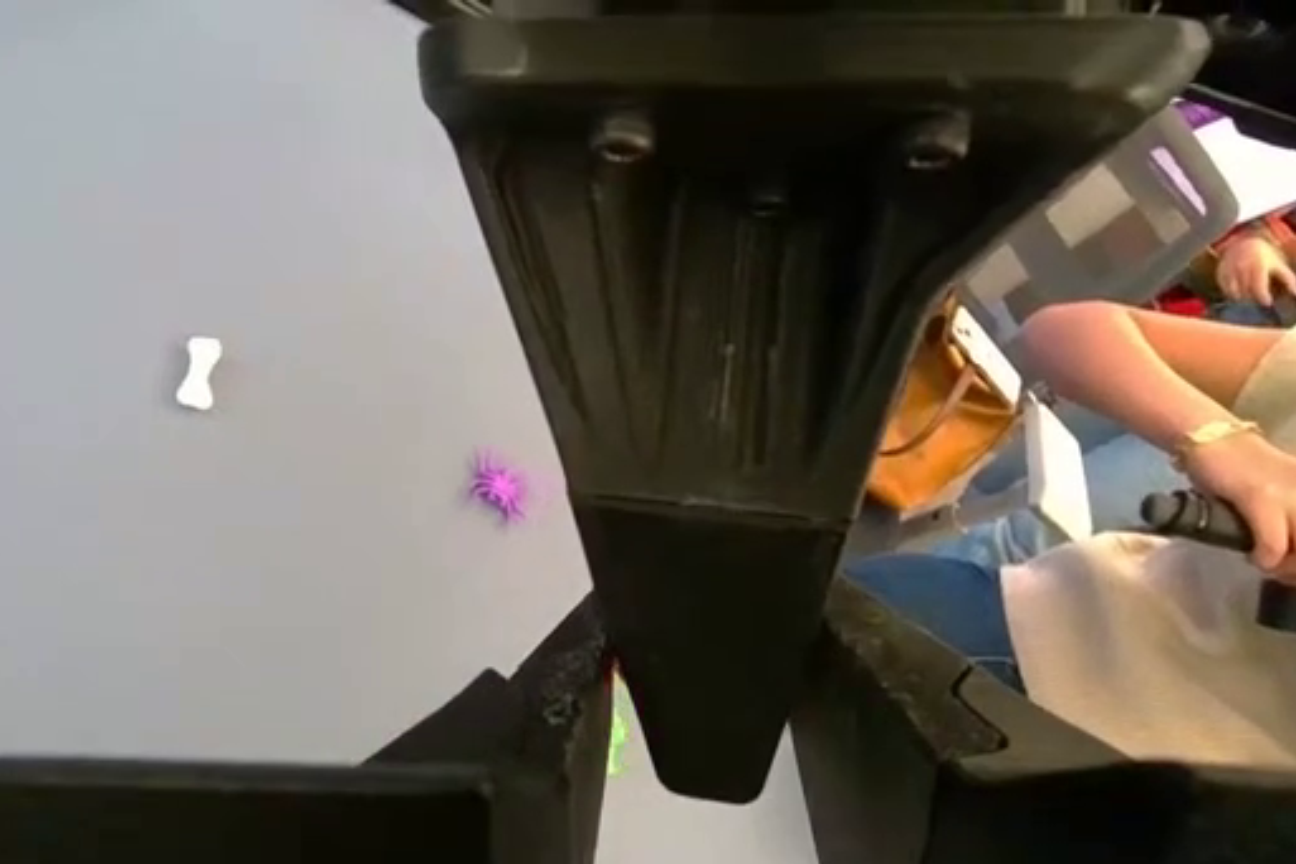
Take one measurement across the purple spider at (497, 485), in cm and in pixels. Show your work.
Actual size ≈ 2.4 cm
Edge pixels: (473, 468), (524, 505)
Size in the image = √((524 - 473)² + (505 - 468)²) = 63 px
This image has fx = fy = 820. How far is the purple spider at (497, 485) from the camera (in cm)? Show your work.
Distance = focal length × actual size / size in the image = 820 × 2.4 / 63 = 31.2 cm
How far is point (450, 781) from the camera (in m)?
0.039
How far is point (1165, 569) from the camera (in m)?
0.511
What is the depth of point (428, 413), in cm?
30.1
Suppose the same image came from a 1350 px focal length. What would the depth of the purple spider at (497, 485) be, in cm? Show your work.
Distance = focal length × actual size / size in the image = 1350 × 2.4 / 63 = 51.4 cm
